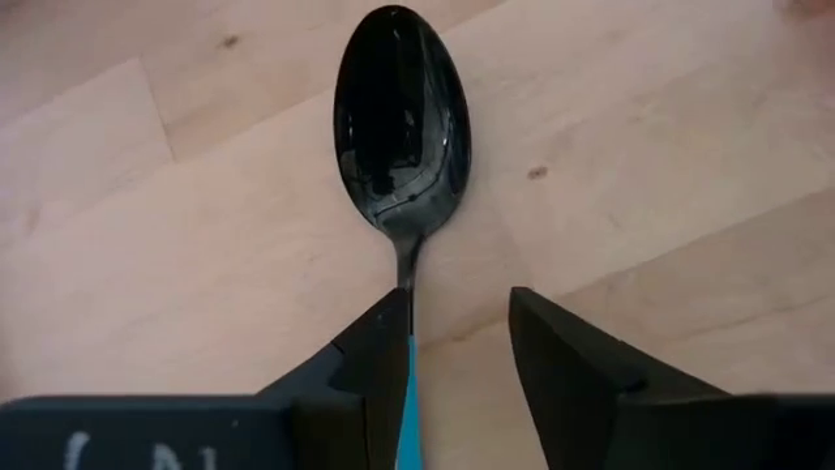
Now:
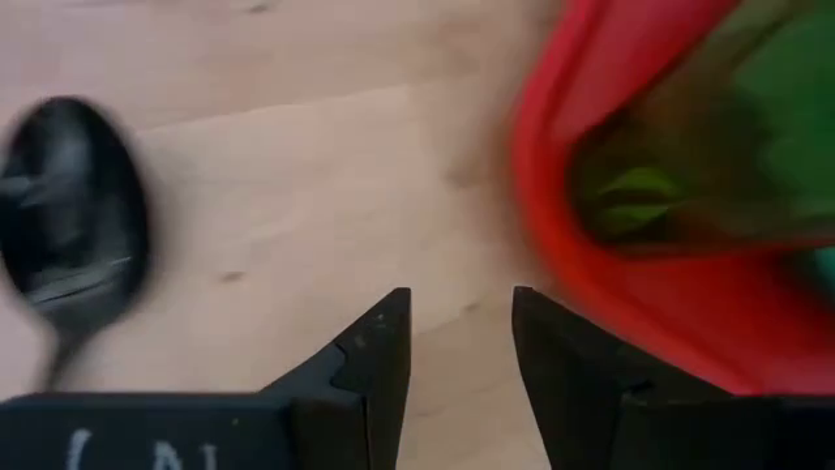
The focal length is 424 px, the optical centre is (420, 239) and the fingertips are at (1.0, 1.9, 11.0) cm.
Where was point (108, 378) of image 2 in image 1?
[448, 277]
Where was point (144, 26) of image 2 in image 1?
out of view
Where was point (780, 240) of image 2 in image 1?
out of view
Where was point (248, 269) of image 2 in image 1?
[552, 164]
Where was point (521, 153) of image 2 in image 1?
out of view
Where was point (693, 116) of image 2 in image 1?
out of view
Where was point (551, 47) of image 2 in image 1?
out of view
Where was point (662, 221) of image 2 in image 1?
out of view
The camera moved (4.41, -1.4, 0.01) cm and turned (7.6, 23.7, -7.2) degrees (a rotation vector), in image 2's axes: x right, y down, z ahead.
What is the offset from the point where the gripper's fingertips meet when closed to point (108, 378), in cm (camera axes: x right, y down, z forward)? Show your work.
In image 1: (448, 277)
Lens distortion: small
Without the rotation = (448, 277) rotated by (-7.6, -23.7, 7.2) degrees = (256, 332)
Parallax in x = 256 − 108 = 148 px
Pixels from centre = 256 − 420 = -164 px
Depth = (focal length × move right − pixels from centre × move ahead) / parallax = (424 × 4.41 − (-164) × 0.01) / 148 = (1869.84 − (-1.64)) / 148 = 1871.48 / 148 = 12.6 cm
Right of the camera = (x − centre x) × depth / focal length = (108 − 420) × 12.6 / 424 = -9.3 cm
Down from the camera = (y − centre y) × depth / focal length = (378 − 239) × 12.6 / 424 = 4.1 cm
Offset = (right, down, depth) − fingertips = (-9.3, 4.1, 12.6) − (1.0, 1.9, 11.0) = (-10.3, 2.2, 1.6) cm
If I closed now, would that point be between the fingertips? no
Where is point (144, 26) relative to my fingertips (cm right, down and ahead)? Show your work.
In image 1: out of view, so can't triangulate
Depth ≈ 14.6 cm
Right of the camera ≈ -9.7 cm
Down from the camera ≈ -7.4 cm
Offset = (right, down, depth) − fingertips = (-9.7, -7.4, 14.6) − (1.0, 1.9, 11.0) = (-10.7, -9.3, 3.6) cm
If I closed now, would that point be between the fingertips? no
